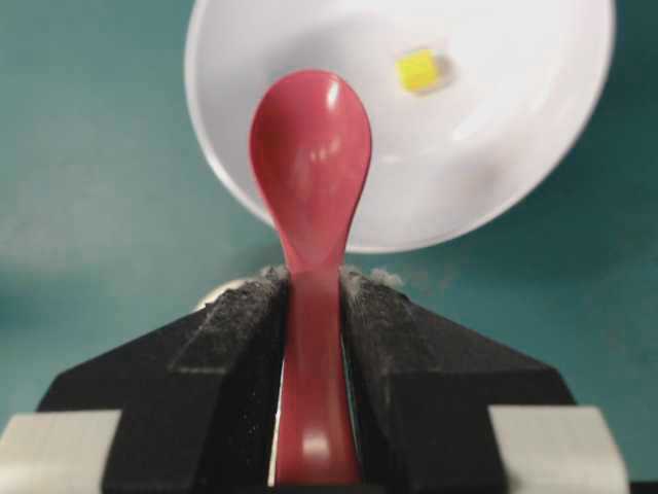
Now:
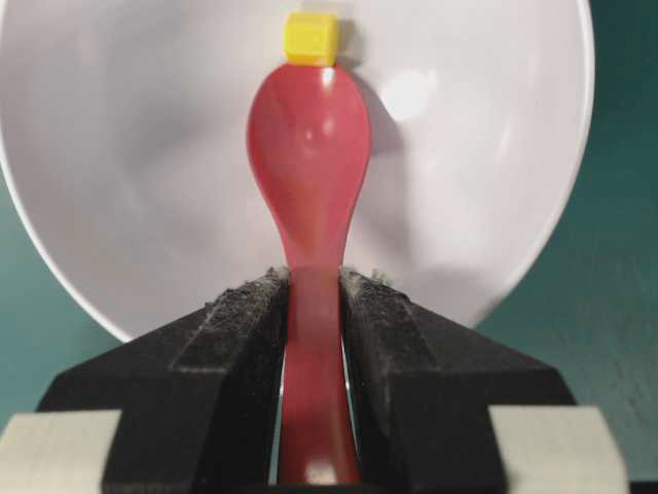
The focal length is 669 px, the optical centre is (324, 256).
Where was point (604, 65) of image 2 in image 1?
[627, 51]
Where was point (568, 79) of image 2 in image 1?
[588, 20]
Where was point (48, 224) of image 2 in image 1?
[214, 141]
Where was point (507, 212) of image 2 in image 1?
[551, 125]
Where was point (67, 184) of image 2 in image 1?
[227, 120]
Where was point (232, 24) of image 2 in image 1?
[345, 26]
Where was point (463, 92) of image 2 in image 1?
[516, 60]
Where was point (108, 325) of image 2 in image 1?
[252, 209]
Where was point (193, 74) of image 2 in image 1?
[316, 61]
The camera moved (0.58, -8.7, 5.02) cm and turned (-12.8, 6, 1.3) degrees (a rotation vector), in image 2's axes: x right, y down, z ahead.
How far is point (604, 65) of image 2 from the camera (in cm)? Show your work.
Same point in image 1: (627, 51)
Lens distortion: small
Corrected for the turn = (627, 51) rotated by (12.8, -6, -1.3) degrees = (565, -121)
Disparity in y = -121 - 65 = -186 px
Pixels from centre = -121 - 256 = -377 px
Depth = (focal length * move down - pixels from centre * move ahead) / disparity = (669 * (-8.7) - (-377) * 5.02) / (-186) = (-5820.3 - (-1892.54)) / (-186) = -3927.76 / (-186) = 21.1 cm
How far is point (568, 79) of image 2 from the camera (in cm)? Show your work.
Same point in image 1: (588, 20)
Lens distortion: small
Corrected for the turn = (588, 20) rotated by (12.8, -6, -1.3) degrees = (527, -159)
Disparity in y = -159 - 79 = -238 px
Pixels from centre = -159 - 256 = -415 px
Depth = (focal length * move down - pixels from centre * move ahead) / disparity = (669 * (-8.7) - (-415) * 5.02) / (-238) = (-5820.3 - (-2083.3)) / (-238) = -3737 / (-238) = 15.7 cm
